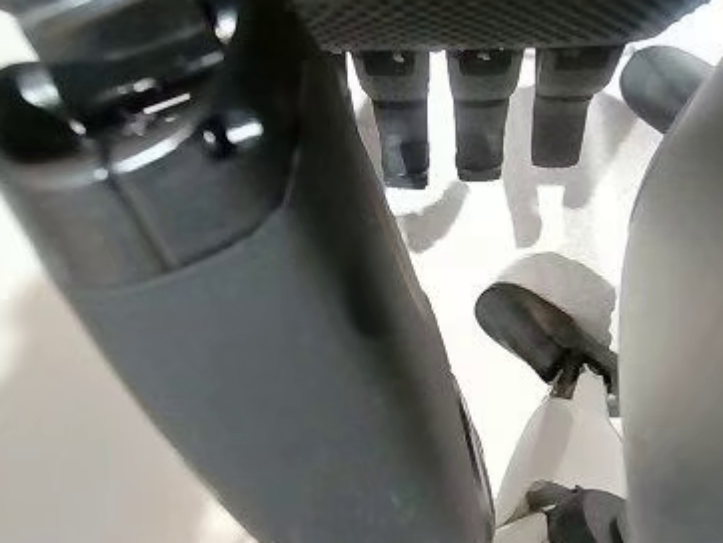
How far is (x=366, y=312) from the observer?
0.221 ft

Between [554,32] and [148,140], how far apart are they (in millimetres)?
55

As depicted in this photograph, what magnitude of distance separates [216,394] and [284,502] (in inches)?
0.86

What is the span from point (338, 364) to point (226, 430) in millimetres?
16

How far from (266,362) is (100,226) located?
0.021 metres

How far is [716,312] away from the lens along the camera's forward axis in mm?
77

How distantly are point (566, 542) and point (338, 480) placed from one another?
0.845ft

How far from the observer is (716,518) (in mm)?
72

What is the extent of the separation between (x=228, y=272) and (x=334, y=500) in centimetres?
3.9

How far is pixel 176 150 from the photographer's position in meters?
0.053

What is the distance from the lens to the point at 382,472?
3.16 inches

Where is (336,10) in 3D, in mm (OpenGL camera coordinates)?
(-3, 29, -69)

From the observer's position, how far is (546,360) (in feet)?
1.969

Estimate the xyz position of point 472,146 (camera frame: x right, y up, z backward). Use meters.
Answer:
(0.031, 0.035, -0.168)

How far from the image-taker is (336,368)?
0.069m

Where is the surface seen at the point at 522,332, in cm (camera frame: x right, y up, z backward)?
(17.1, -6.5, -62.4)

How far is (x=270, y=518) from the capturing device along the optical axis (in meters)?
0.083

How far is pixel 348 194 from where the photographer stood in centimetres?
6.3
